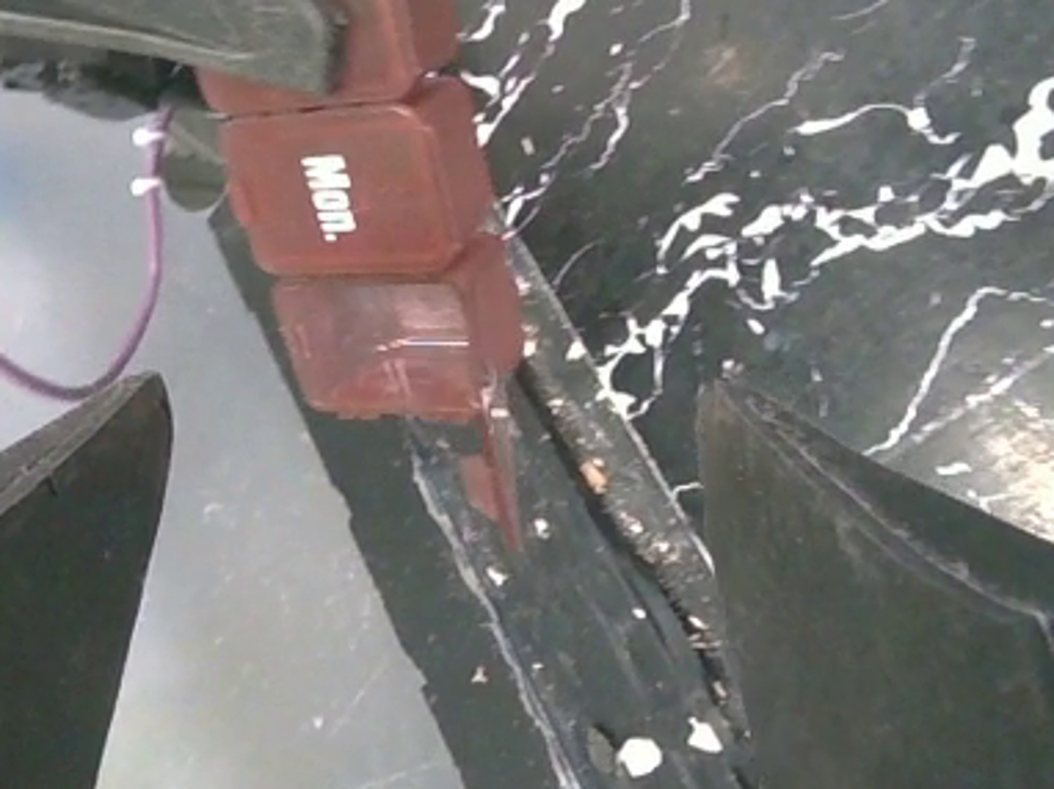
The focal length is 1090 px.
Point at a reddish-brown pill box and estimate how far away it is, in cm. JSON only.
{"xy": [373, 188], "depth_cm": 16.9}
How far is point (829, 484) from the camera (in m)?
0.101
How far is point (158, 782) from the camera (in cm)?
59.9
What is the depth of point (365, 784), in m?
0.489
